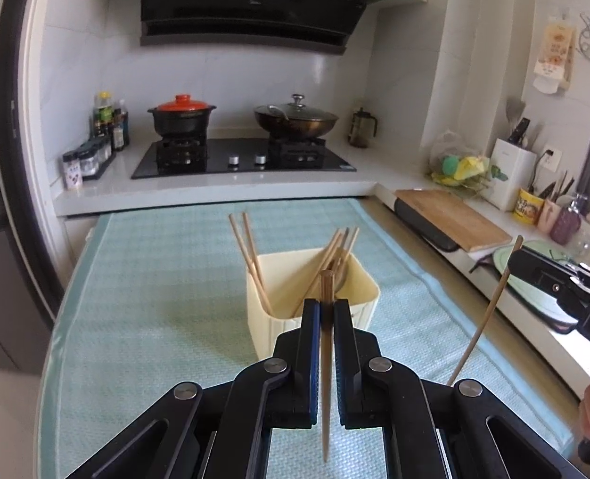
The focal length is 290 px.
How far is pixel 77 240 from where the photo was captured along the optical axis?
2.342 feet

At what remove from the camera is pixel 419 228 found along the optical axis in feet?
2.418

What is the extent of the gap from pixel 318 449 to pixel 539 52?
1.325 metres

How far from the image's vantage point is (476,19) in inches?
29.05

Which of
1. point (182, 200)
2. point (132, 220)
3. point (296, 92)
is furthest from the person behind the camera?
point (296, 92)

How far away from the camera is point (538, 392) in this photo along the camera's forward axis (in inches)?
12.96

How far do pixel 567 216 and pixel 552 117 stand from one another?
38.4 cm

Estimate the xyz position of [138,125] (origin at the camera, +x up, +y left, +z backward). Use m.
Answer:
(0.496, 0.709, -1.091)

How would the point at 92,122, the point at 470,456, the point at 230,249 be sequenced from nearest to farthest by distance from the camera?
1. the point at 470,456
2. the point at 230,249
3. the point at 92,122

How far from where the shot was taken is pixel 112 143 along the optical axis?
97.5cm

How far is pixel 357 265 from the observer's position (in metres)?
0.425

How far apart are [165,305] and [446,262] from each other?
65.5 centimetres

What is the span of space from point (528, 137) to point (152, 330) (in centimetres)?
131.9

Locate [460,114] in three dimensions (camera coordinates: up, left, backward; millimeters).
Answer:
(513, -664, -969)

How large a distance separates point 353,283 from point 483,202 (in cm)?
79.2

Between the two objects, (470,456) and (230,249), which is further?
(230,249)

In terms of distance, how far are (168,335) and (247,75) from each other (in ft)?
3.697

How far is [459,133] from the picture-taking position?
3.246 feet

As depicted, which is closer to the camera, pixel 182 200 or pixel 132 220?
pixel 132 220

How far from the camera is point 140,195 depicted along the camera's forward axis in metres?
0.713

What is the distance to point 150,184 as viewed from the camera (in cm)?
75.4

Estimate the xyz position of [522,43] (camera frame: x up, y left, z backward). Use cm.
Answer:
(75.6, -84.2, -65.4)

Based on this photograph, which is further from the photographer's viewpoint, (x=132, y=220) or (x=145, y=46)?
(x=145, y=46)
